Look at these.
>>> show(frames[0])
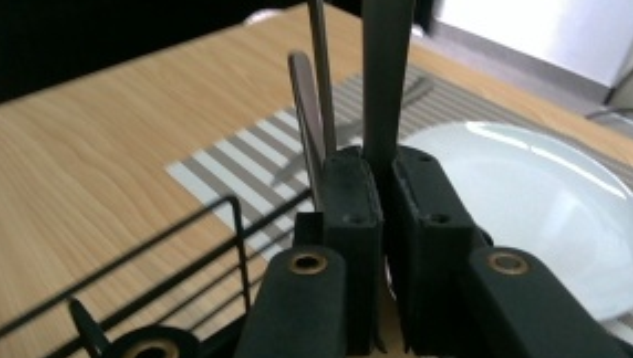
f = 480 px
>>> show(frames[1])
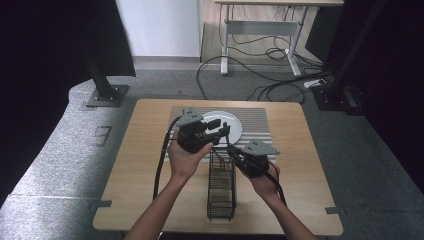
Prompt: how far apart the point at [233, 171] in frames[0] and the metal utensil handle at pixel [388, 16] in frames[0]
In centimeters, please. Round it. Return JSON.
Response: {"value_cm": 33}

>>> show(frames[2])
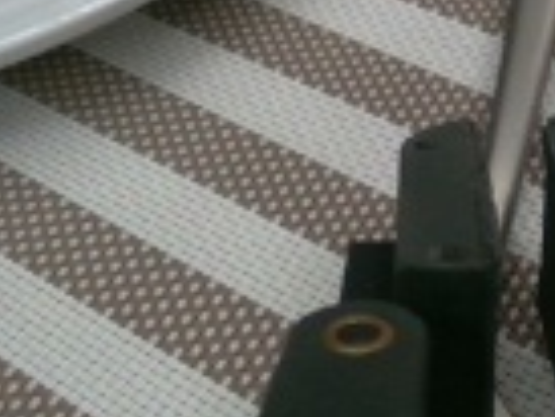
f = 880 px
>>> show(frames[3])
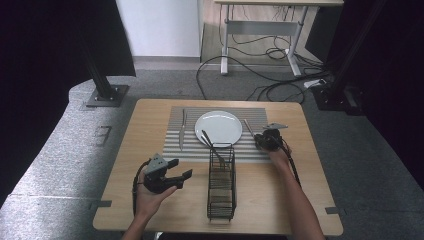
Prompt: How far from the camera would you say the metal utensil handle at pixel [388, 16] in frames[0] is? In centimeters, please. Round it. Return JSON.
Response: {"value_cm": 7}

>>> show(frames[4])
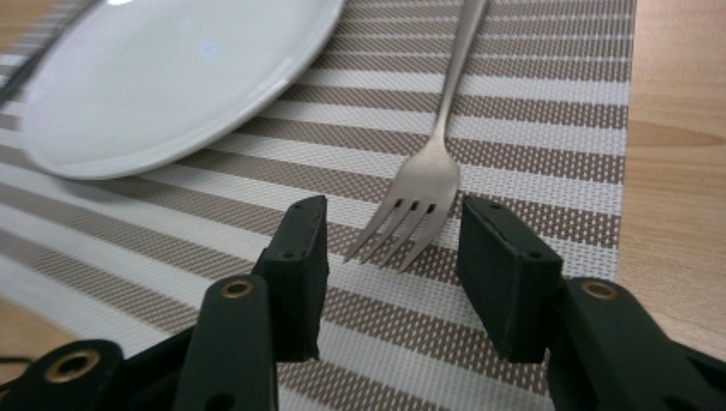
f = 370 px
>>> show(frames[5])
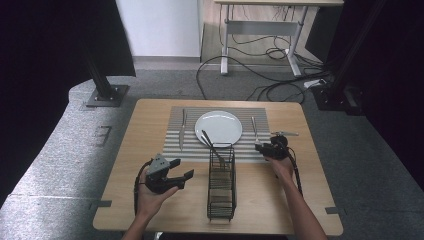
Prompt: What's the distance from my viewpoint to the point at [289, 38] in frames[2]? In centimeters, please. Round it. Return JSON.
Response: {"value_cm": 14}

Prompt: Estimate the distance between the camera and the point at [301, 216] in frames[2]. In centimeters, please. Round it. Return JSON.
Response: {"value_cm": 13}

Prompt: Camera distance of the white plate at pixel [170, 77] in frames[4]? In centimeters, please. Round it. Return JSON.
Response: {"value_cm": 21}

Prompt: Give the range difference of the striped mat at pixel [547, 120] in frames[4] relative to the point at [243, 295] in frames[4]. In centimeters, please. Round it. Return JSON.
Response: {"value_cm": 7}

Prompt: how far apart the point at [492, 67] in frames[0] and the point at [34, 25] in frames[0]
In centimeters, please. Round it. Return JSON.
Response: {"value_cm": 148}

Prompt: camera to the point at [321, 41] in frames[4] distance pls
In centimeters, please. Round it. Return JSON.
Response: {"value_cm": 17}

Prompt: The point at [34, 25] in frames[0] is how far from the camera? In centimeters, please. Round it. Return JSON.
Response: {"value_cm": 108}

